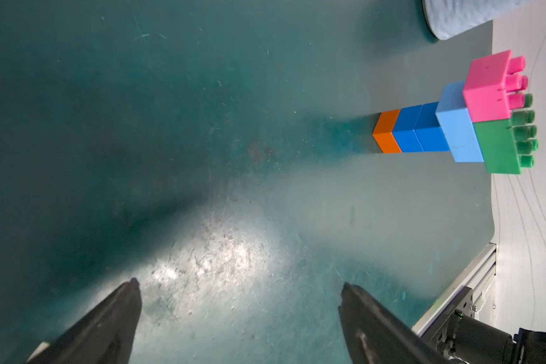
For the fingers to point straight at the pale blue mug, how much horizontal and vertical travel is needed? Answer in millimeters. That's 265 mm to the right and 137 mm up.
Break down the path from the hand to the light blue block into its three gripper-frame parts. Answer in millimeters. It needs 175 mm to the right, 44 mm up and 111 mm forward.
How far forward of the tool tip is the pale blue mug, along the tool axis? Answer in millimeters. I'd say 241 mm.
